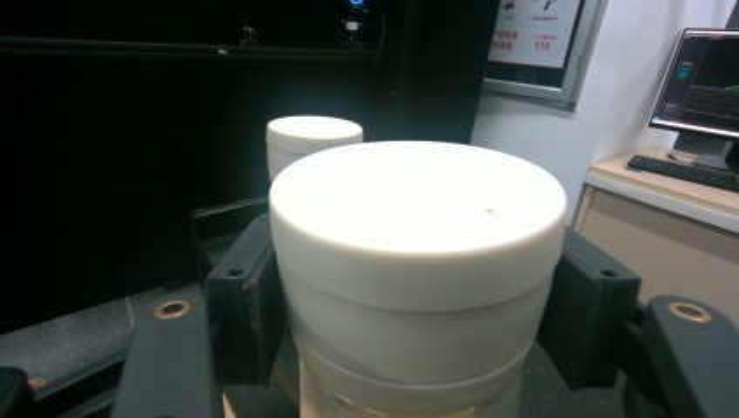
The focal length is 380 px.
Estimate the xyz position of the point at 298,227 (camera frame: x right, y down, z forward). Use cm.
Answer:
(-1.1, 0.3, 6.1)

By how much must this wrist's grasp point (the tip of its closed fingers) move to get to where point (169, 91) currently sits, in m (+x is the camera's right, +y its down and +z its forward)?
(-0.604, -0.359, 1.017)

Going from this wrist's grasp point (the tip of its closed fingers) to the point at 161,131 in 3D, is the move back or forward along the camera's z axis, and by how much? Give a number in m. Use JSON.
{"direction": "forward", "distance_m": 1.052}

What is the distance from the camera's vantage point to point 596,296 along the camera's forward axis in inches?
2.81

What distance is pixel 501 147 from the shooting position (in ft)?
5.194

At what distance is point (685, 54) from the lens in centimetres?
132.3

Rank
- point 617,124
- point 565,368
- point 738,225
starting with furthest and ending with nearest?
point 617,124, point 738,225, point 565,368

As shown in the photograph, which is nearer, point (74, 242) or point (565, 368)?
point (565, 368)

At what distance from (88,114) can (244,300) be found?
1.260m

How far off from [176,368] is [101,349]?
177.3 cm

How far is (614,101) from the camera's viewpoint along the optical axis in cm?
123.9

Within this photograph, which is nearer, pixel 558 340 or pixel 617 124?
pixel 558 340

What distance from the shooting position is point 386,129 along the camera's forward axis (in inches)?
62.18

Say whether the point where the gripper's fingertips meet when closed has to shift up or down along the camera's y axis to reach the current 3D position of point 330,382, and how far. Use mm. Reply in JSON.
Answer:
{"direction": "down", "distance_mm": 27}

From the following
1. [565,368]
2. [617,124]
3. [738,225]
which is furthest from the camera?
[617,124]

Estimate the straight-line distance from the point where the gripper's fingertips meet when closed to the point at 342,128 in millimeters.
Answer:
106

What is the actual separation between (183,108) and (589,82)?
1316mm

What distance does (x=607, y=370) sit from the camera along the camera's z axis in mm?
76

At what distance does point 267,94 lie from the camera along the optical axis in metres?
1.298

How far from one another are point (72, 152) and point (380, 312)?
1319 millimetres

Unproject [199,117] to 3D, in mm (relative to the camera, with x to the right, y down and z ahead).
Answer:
(-541, -292, 1210)

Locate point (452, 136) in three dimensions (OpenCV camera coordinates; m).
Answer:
(0.359, -0.310, 1.630)

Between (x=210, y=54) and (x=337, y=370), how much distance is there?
1.266 metres

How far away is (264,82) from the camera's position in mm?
1273

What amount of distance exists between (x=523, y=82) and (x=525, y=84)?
0.011 m

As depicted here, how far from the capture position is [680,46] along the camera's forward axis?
1.327 metres

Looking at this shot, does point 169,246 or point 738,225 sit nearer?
point 738,225
